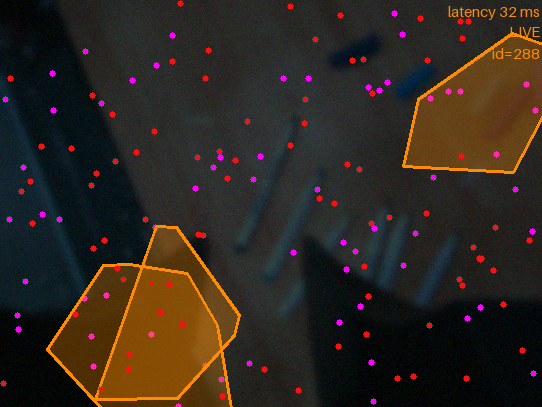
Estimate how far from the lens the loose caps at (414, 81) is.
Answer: About 9.9 inches.
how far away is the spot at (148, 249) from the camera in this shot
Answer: About 14.3 inches.
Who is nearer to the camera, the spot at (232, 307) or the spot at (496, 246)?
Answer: The spot at (496, 246).
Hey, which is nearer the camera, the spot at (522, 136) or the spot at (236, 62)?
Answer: The spot at (522, 136).
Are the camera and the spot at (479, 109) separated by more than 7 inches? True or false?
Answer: True.
